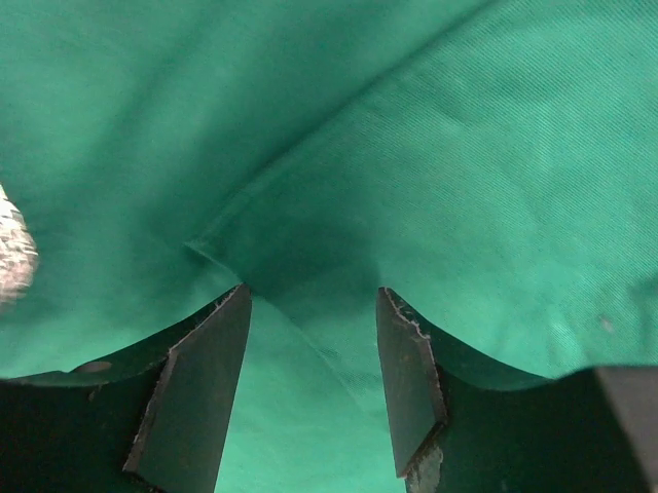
**Does the green cloth at (450, 153) lie closer than 34 millimeters to the tips of the claw?**
No

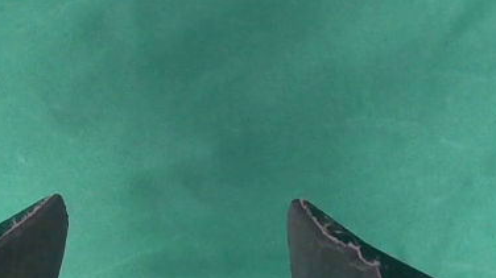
**Does the green cloth at (184, 30) lie closer than 36 millimeters to the tips of the claw?**
No

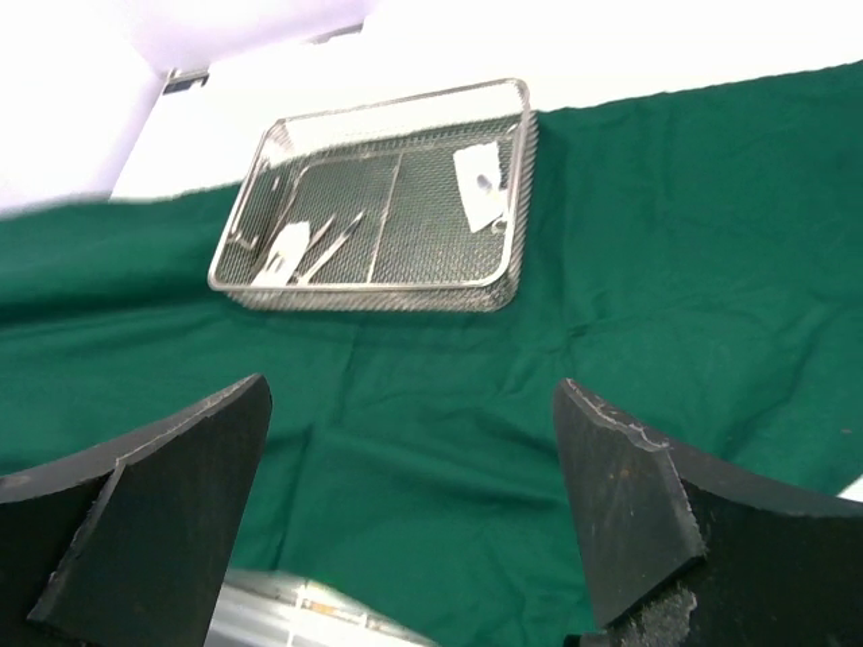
**Does the green cloth at (693, 272) lie closer than 220 millimeters to the tips of the claw?**
No

